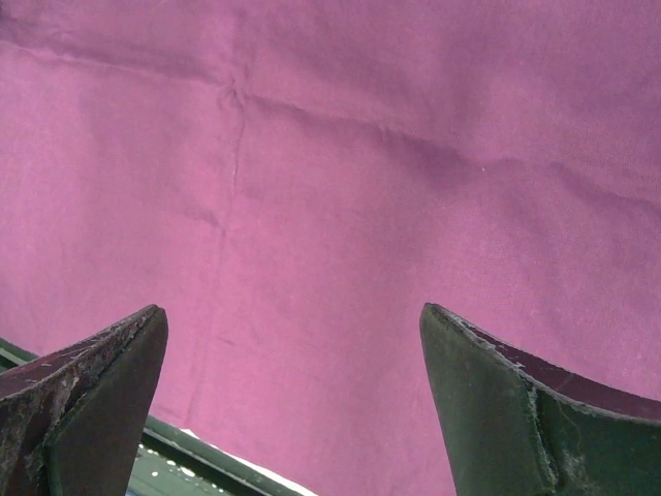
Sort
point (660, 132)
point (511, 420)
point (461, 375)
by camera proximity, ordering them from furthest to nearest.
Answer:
point (660, 132) → point (461, 375) → point (511, 420)

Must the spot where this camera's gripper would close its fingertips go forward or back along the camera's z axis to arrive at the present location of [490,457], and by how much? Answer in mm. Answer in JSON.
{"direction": "back", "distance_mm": 51}

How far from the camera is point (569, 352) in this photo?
10.88 inches

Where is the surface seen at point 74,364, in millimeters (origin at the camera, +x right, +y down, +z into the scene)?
(-52, 24, 88)

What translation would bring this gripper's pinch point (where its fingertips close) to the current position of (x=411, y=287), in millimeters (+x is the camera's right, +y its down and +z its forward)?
(65, 5, 147)

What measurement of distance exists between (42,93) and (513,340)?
0.397m

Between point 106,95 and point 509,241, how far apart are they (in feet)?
0.996

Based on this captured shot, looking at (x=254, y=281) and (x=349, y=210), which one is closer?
(x=349, y=210)

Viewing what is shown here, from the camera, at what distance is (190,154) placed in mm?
320

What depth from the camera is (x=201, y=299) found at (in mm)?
348

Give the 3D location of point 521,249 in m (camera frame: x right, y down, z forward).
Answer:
(0.112, 0.001, 0.270)

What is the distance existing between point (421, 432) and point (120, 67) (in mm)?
343

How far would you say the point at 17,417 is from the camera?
2.60 inches

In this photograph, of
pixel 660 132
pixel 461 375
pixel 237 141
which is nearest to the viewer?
pixel 461 375

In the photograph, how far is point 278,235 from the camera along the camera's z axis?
31.4 centimetres

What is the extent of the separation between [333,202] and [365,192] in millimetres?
22

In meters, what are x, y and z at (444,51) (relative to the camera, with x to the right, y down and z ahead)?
(0.064, -0.111, 0.256)

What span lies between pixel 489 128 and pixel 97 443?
245mm

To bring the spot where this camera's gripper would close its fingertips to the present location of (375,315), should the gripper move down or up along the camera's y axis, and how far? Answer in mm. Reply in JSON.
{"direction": "down", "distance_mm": 25}

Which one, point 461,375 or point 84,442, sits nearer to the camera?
point 84,442

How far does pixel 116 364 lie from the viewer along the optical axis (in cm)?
10.3

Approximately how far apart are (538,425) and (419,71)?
8.98 inches

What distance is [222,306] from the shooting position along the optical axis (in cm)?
34.3

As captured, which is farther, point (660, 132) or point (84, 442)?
point (660, 132)

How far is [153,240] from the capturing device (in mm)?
349

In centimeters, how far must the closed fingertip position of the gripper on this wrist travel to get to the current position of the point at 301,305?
17.6

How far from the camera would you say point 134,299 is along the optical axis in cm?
36.8
